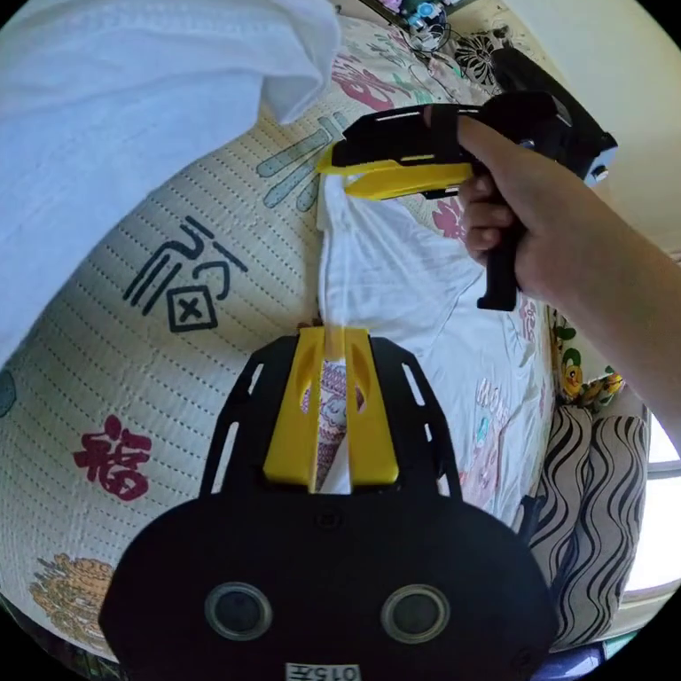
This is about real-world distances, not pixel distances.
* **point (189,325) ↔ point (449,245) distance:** 27 cm
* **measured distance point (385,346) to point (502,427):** 36 cm
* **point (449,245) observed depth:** 26 cm
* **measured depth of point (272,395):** 8 cm
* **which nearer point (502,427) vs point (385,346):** point (385,346)
